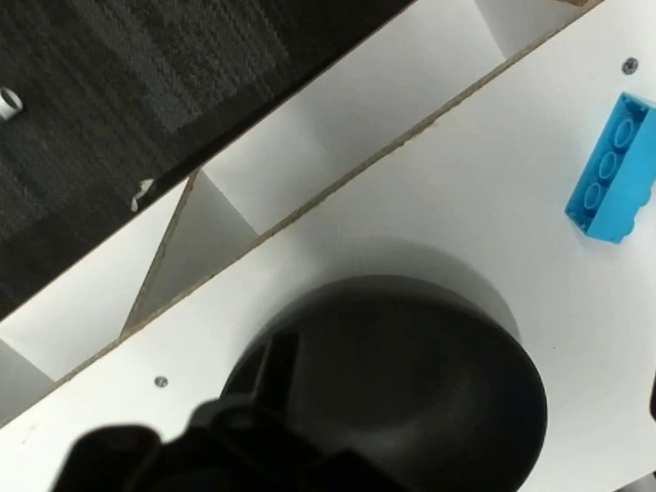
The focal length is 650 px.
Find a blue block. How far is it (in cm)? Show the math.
Pixel: (644, 129)
Endpoints: (591, 154), (651, 184)
Size in the image = sqrt((651 - 591)**2 + (184 - 154)**2) = 67 px
True size ~ 3.3 cm
Distance = focal length * true size / size in the image = 650 * 3.3 / 67 = 32.0 cm
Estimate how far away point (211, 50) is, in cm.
105.7
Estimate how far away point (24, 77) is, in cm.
106.2
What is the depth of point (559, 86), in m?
0.310
